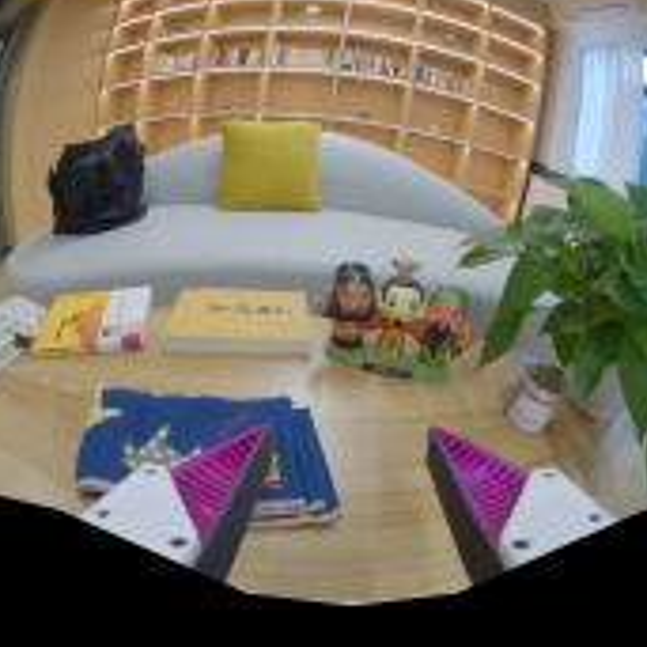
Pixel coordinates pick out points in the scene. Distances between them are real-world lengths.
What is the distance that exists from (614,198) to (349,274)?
320 millimetres

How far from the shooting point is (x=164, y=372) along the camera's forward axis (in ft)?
1.255

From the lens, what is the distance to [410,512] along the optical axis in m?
0.265

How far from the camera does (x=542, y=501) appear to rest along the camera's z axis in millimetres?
75

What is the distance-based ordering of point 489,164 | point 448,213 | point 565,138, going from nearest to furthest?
1. point 448,213
2. point 565,138
3. point 489,164

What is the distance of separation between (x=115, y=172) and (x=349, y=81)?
6.842 feet

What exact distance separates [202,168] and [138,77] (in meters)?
2.069

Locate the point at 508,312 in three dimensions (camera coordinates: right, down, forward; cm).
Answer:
(17.7, -0.9, 28.3)

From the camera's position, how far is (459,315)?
39.1cm

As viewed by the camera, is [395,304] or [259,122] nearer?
[395,304]

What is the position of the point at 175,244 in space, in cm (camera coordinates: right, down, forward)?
(-41.7, -21.5, 84.4)

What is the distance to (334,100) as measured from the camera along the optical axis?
2065 millimetres

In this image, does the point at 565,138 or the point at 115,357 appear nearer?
the point at 115,357

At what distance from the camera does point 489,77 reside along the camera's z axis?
6.455 ft

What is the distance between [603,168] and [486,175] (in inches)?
44.83

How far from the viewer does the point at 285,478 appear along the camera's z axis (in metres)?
0.280

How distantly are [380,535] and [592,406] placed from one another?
367mm

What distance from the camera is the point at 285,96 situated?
215.7 centimetres

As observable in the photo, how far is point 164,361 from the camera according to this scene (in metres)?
0.398

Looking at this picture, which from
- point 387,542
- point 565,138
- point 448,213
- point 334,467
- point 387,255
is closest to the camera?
point 387,542

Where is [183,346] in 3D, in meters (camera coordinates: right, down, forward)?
(-0.188, 0.032, 0.416)

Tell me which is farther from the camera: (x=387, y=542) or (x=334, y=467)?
(x=334, y=467)

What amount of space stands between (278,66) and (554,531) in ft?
9.418
